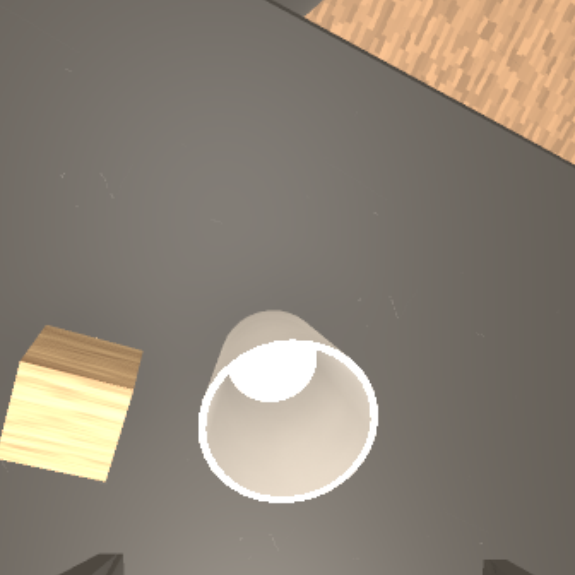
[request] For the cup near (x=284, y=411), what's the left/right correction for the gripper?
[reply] It comes to 1 cm to the left.
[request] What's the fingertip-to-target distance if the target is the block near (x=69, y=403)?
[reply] My estimate: 16 cm.
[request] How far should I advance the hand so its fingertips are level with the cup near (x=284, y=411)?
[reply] Around 17 cm forward.
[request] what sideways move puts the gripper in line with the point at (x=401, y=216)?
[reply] I'd say 5 cm to the right.
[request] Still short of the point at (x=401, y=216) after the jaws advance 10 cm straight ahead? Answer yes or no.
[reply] Yes.
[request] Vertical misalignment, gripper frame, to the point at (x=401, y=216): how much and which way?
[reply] Approximately 9 cm up.
